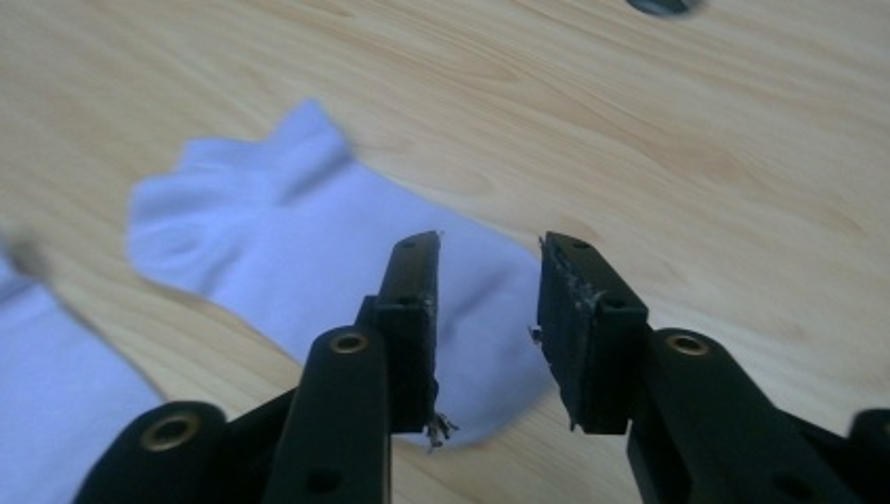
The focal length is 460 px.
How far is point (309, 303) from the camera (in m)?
0.179
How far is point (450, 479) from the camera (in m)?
0.153
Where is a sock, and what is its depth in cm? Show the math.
Position in the image: (269, 225)
Edges: (301, 362), (398, 186)
Apparent size = sqrt((398 - 301)^2 + (362 - 186)^2) = 201 px
Real size ≈ 8.3 cm
Depth = focal length * real size / apparent size = 460 * 8.3 / 201 = 19.0 cm
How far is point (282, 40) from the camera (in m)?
0.238
